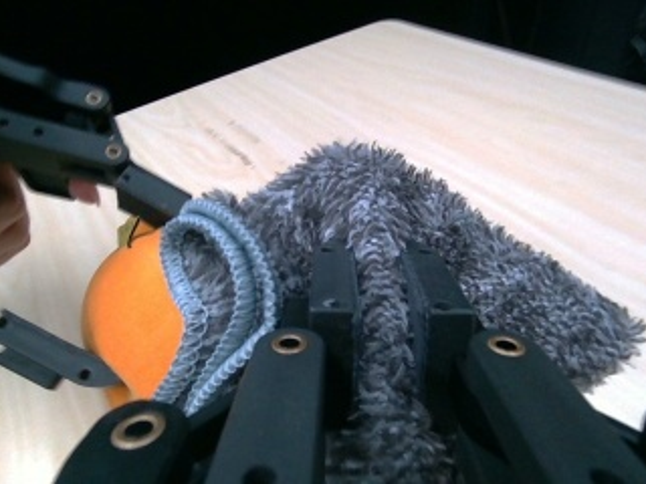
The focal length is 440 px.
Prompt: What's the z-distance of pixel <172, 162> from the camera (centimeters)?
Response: About 40.2 centimeters.

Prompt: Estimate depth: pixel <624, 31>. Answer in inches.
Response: 51.6 inches or so.

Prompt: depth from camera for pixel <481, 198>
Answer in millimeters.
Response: Maybe 315 millimeters.

